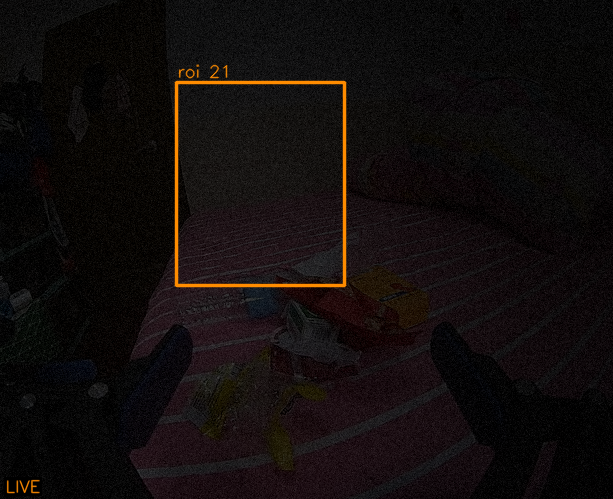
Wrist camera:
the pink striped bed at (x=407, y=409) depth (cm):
25.0
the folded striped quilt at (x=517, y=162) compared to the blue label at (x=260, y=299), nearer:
blue label
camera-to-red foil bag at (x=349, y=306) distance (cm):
26.8
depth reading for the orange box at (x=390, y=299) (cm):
37.9
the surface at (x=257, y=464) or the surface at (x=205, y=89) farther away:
surface at (x=205, y=89)
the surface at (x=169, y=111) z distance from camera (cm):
148.0
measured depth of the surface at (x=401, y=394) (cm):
26.9
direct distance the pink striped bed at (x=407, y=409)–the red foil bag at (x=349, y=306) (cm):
12.2
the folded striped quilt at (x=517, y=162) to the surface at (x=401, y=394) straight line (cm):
57.0
